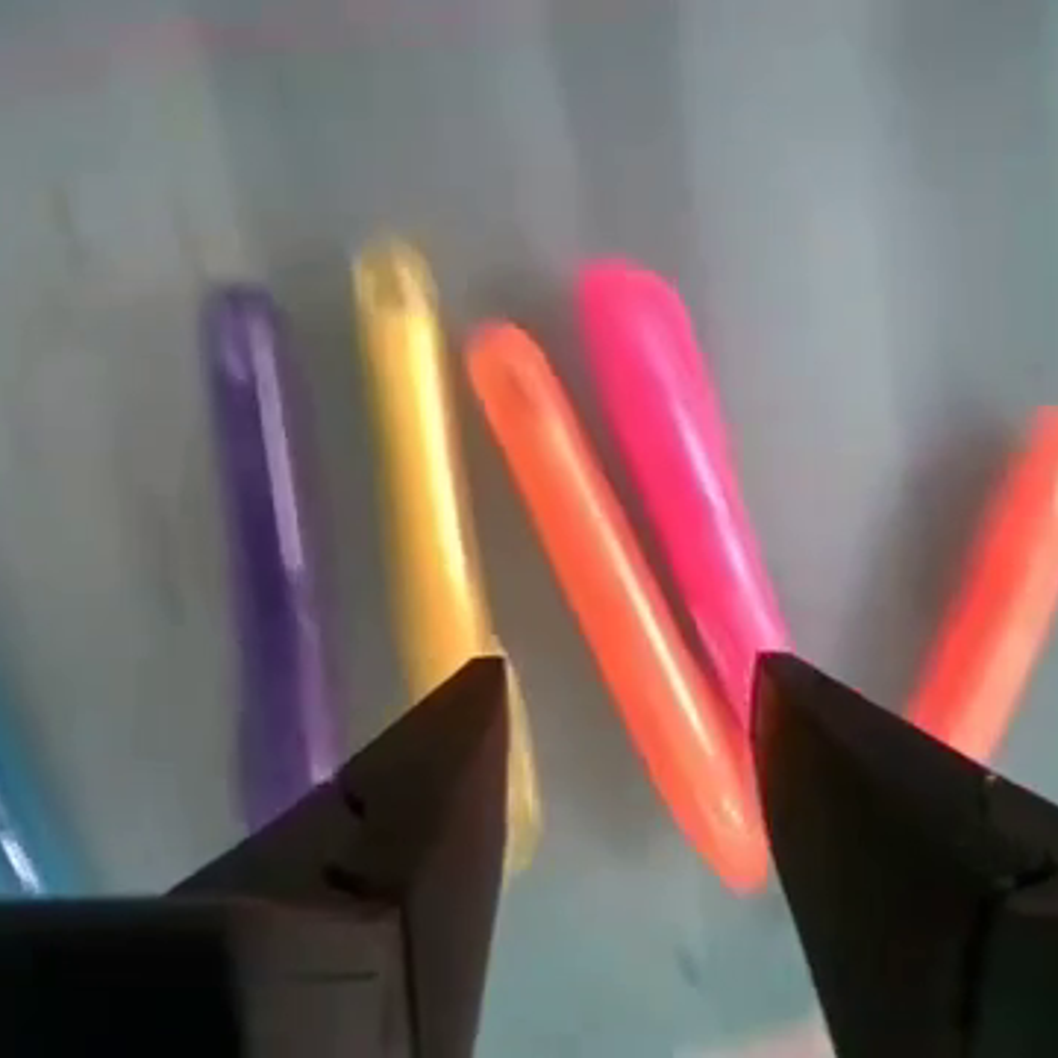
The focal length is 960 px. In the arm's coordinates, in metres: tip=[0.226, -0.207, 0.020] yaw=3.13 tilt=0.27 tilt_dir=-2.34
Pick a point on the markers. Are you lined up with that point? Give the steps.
Markers: at (606, 601)
Spot straight below the gripper: (601, 637)
Error right in the picture ≈ 0.000 m
Error up in the picture ≈ 0.005 m
Picture right, in the arm's axes = (cos(yaw), sin(yaw)) = (cos(3.13), sin(3.13)) = (-1.000, 0.012)
Picture up, in the arm's axes = (-sin(yaw), cos(yaw)) = (-0.012, -1.000)
Move = error right × picture right + error up × picture up = 0.000 × (-1.000, 0.012) + 0.005 × (-0.012, -1.000) = (0.000, -0.005) m
New position = tip + move = (0.226, -0.207) + (0.000, -0.005) = (0.226, -0.212) m
Length of the move = √(0.000² + (-0.005)²) = 0.005 m
Lined up (within 0.02 m)? 0.005 < 0.02, so yes
